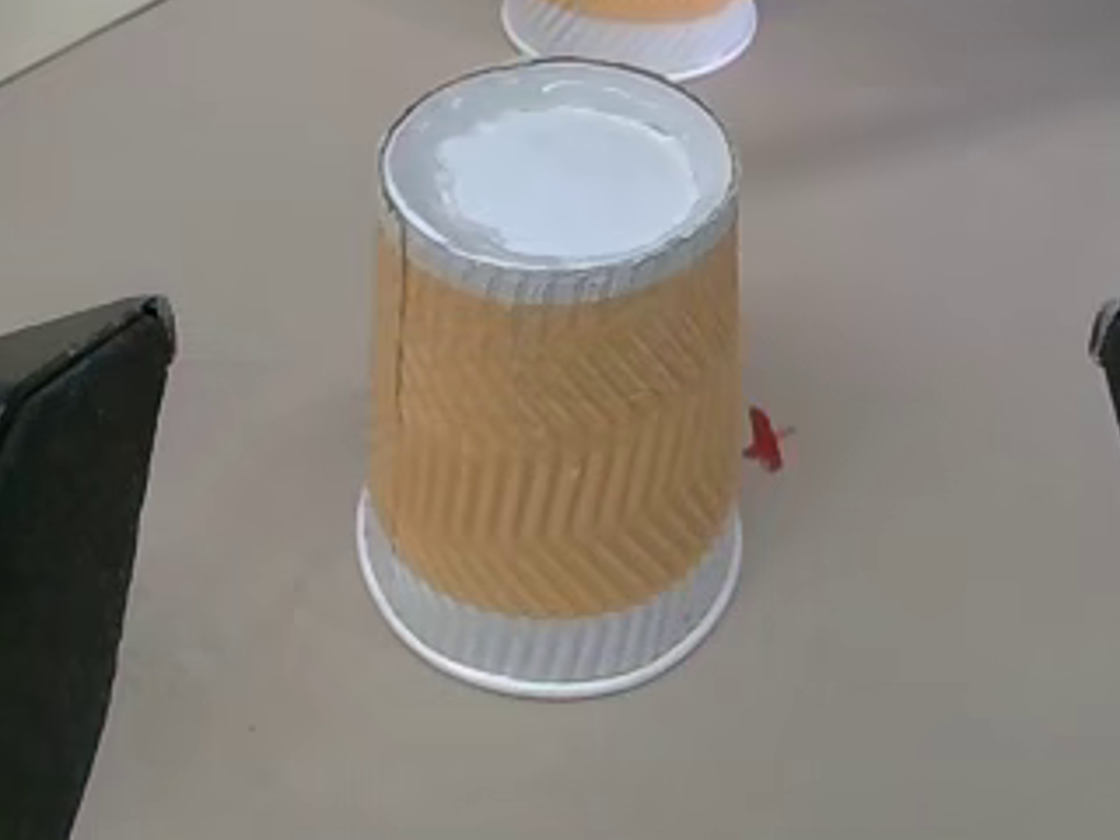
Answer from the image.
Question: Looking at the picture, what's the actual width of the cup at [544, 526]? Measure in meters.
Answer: 0.056 meters

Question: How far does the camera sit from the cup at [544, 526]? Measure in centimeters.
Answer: 20.3 centimeters

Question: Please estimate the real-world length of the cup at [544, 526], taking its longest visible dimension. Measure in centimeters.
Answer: 10.2 centimeters

